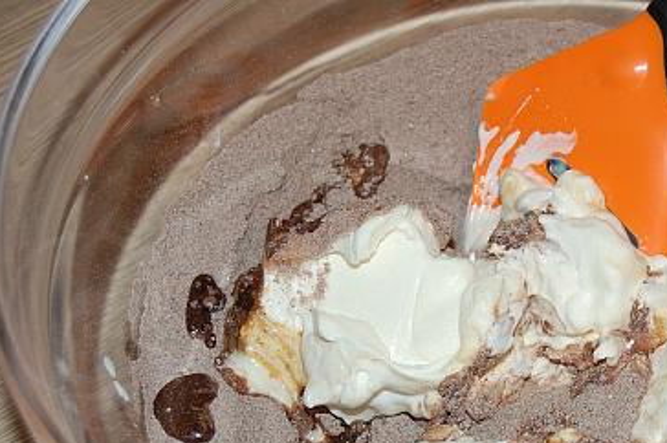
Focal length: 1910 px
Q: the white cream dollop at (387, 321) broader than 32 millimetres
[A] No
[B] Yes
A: [B]
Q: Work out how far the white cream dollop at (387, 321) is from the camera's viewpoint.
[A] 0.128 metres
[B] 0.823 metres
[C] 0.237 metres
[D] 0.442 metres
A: [D]
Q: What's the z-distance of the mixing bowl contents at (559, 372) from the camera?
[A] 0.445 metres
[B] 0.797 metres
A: [A]
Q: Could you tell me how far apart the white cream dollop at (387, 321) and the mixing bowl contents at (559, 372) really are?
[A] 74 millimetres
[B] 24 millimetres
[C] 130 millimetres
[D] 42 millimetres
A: [D]
